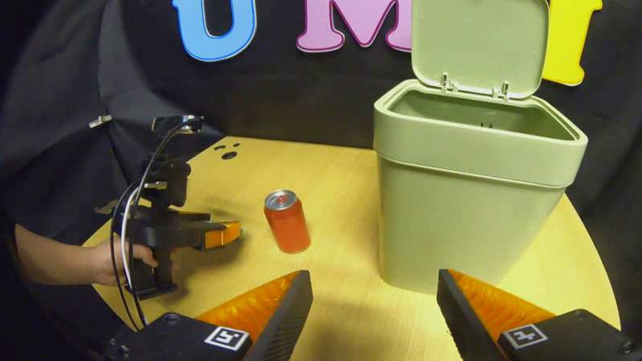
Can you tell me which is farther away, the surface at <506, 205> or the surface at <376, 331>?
The surface at <376, 331>.
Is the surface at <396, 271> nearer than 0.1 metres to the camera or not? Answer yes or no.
No.
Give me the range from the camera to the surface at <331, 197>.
0.557 metres.
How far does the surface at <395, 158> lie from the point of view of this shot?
0.200 metres.
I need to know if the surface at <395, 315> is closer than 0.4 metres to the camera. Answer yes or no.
Yes.
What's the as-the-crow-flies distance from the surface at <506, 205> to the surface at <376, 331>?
0.245 metres.
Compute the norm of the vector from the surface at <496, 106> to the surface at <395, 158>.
0.213 metres.
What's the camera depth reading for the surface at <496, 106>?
0.276 metres.
